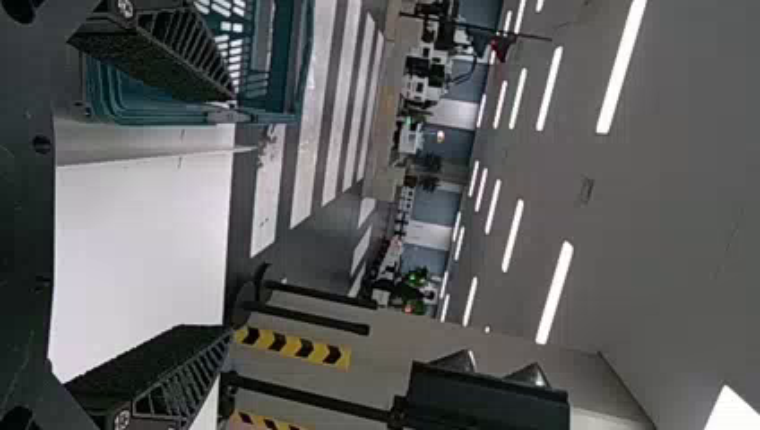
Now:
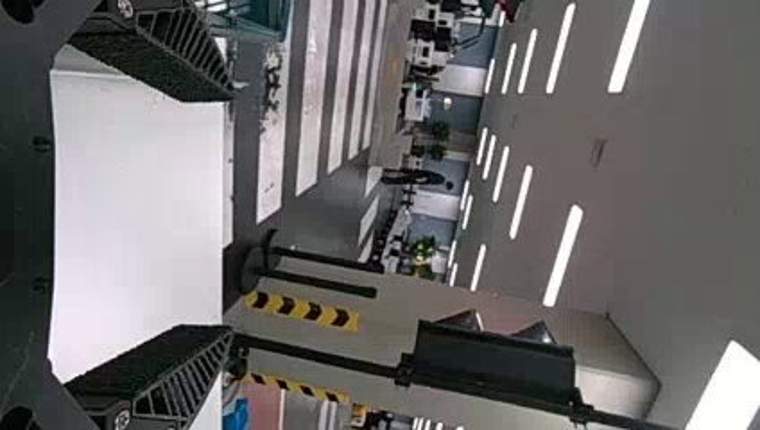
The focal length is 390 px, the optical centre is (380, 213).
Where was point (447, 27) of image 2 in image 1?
[440, 64]
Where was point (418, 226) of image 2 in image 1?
[410, 256]
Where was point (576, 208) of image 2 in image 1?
[567, 244]
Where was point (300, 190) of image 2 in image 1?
[294, 223]
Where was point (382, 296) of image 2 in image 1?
[375, 333]
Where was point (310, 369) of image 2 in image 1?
[299, 411]
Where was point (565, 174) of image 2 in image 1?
[556, 210]
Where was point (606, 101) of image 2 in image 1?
[594, 141]
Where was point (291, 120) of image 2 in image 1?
[288, 155]
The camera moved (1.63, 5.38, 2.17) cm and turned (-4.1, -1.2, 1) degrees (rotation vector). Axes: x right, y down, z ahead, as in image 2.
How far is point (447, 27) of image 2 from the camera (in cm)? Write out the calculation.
In image 1: (440, 64)
Lens distortion: small
With the camera's turn undone = (440, 64) rotated by (4.1, 1.2, -1) degrees = (447, 29)
Shift in y = 29 - 27 = 2 px, too small to triangulate
Depth by eye ≈ 907.9 cm
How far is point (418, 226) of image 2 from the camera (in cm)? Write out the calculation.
In image 1: (410, 256)
Lens distortion: small
With the camera's turn undone = (410, 256) rotated by (4.1, 1.2, -1) degrees = (419, 227)
Shift in x = 419 - 418 = 1 px, too small to triangulate
Depth by eye ≈ 1571.5 cm
